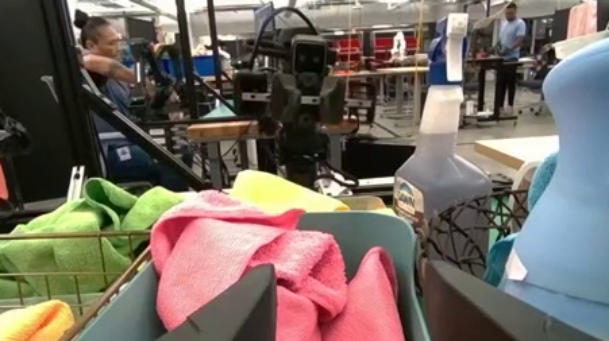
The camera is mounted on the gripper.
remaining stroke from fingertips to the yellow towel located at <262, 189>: 40.6 cm
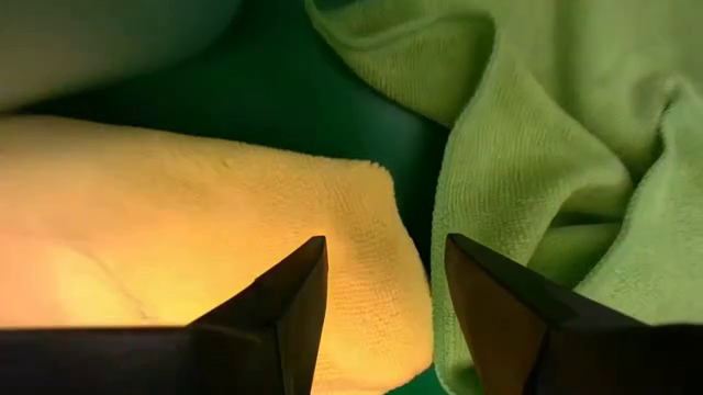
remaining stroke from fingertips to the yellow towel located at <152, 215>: 2.2 cm
